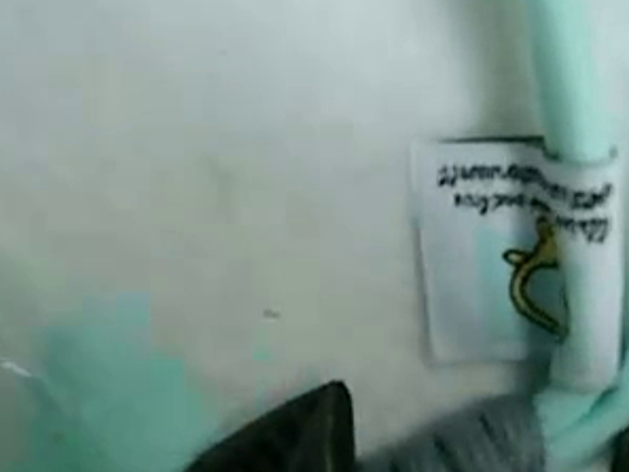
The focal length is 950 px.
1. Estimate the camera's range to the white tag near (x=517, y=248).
13.5 cm or so.
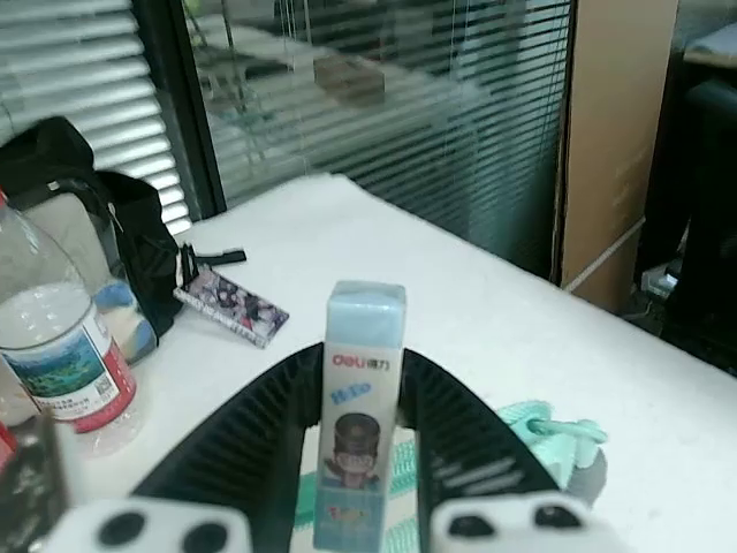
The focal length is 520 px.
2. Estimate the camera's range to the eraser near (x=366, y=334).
12.4 cm or so.
